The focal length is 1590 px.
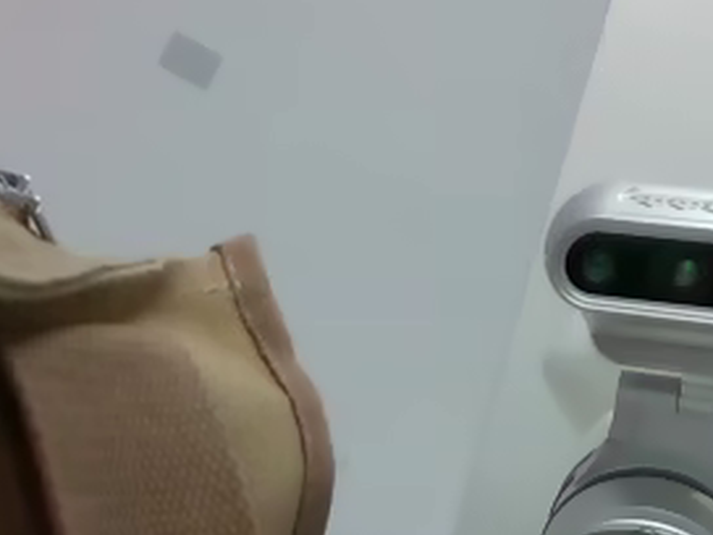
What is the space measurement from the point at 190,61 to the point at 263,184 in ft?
0.239

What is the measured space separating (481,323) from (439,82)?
0.120 m

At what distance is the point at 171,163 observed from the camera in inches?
32.34

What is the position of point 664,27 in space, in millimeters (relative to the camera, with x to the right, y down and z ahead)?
(302, -234, 1637)

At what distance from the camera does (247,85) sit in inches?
31.99

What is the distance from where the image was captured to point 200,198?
0.819 m

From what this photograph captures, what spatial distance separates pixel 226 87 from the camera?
81.5 cm

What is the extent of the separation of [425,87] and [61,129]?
0.191 metres

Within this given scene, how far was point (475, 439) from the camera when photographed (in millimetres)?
804

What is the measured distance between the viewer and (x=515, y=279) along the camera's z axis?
799mm

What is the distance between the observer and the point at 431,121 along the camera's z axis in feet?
2.620

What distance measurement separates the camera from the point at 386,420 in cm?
80.9

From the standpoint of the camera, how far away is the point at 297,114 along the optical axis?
2.653 feet

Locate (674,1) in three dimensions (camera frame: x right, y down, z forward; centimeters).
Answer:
(31.1, -25.9, 163.6)

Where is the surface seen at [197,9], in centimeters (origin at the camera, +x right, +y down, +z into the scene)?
(-8.0, -13.0, 81.7)

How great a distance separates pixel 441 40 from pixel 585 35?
68 mm
